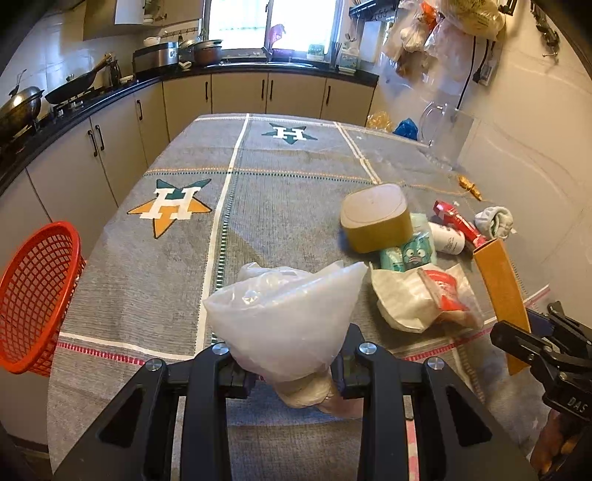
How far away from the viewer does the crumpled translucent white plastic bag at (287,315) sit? Approx. 6.3 centimeters
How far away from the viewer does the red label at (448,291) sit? Approx. 14.8 centimeters
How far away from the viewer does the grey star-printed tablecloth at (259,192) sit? Approx. 25.7 centimeters
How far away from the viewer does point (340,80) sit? Approx. 115.9 centimeters
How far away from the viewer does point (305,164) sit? Approx. 31.9 centimeters
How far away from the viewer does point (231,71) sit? Approx. 107.5 centimeters
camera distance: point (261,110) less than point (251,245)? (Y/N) N
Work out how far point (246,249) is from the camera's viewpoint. Approx. 19.8 centimeters
